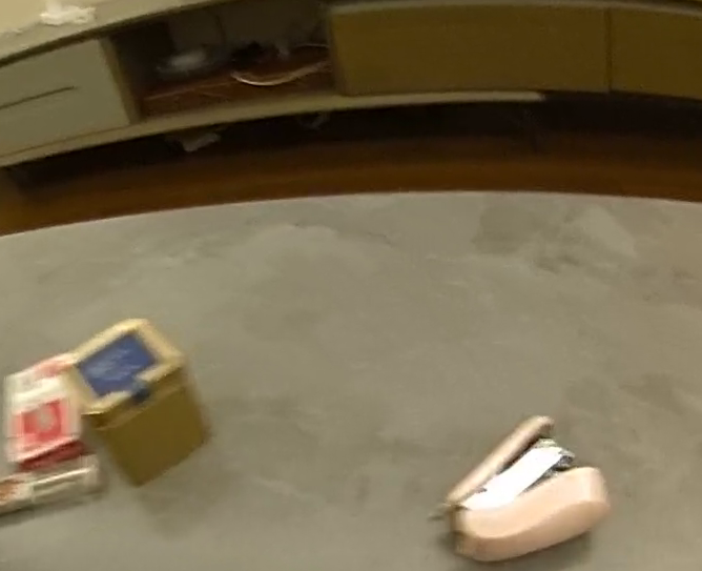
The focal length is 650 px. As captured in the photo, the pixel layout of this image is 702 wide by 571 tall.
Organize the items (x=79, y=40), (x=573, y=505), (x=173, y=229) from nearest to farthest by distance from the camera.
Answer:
(x=573, y=505) < (x=173, y=229) < (x=79, y=40)

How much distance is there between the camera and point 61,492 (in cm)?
27.0

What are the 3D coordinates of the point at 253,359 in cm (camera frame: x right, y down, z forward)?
(-5.0, 3.8, 33.1)

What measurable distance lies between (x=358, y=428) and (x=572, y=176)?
1.181 meters

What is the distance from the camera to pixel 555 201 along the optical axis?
42.2 centimetres

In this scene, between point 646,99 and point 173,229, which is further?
point 646,99

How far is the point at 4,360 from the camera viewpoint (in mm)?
363

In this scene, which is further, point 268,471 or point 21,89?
point 21,89

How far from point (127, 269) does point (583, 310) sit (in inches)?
11.31

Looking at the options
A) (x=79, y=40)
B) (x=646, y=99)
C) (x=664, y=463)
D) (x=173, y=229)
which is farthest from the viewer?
(x=646, y=99)

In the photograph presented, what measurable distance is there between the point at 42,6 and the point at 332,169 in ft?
3.110

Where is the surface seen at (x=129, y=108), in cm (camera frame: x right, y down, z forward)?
(-48.8, -43.1, 141.9)

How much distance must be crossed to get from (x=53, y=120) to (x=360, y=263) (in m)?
1.324

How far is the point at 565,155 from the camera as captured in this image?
1.398 metres

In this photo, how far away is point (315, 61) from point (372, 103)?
0.180 metres

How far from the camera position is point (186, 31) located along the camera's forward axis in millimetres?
1613

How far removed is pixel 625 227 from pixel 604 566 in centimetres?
23.8

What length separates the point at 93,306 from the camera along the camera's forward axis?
393 millimetres

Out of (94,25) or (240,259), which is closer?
(240,259)

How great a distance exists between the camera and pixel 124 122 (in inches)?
56.53

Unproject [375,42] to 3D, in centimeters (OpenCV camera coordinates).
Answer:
(6.9, -50.1, 127.2)

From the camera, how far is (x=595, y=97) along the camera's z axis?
1425mm

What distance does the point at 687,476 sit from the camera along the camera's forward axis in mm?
246
